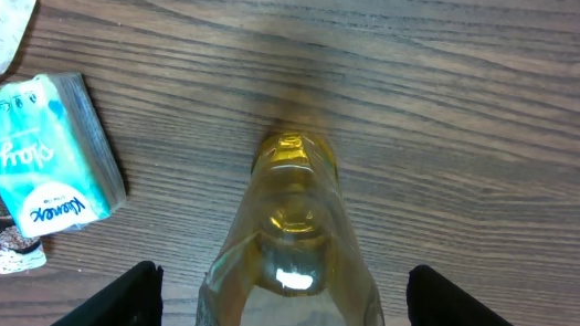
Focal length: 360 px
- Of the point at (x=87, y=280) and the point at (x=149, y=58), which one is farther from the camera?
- The point at (x=87, y=280).
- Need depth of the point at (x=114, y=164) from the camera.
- ~20 cm.
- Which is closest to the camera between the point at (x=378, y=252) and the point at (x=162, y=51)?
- The point at (x=162, y=51).
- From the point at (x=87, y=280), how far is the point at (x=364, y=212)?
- ~17 cm.
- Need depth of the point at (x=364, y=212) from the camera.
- ~21 cm.
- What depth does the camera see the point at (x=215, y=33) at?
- ~18 cm.
